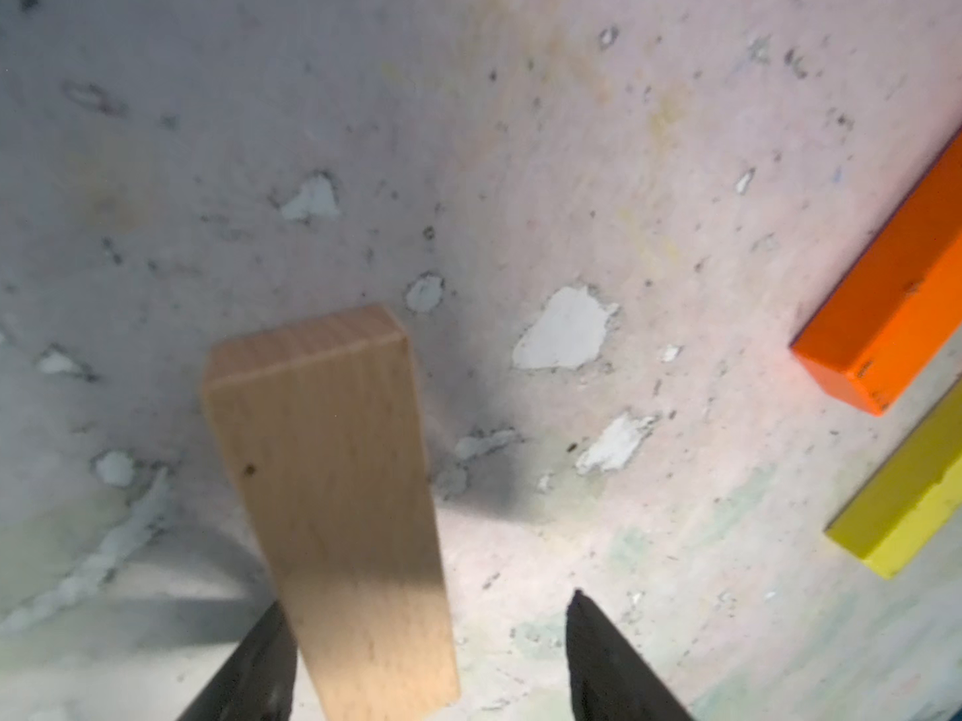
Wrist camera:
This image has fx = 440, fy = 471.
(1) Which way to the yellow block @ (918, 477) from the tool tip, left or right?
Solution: Going by the photo, right.
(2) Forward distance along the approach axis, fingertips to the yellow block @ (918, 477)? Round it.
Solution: Still 5 centimeters.
